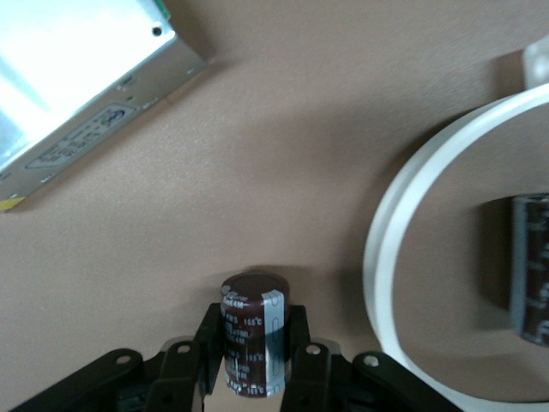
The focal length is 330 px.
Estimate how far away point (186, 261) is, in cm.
16.7
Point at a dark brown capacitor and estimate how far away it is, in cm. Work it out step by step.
Position in the image: (249, 318)
Opposite edges: (225, 335), (284, 335)
Span in the image = 284 − 225 = 59 px
Actual span ≈ 2.4 cm
Depth = focal length × actual span ÷ span in the image = 330 × 2.4 ÷ 59 = 13.4 cm
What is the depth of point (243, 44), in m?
0.147
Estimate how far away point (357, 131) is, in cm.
15.1
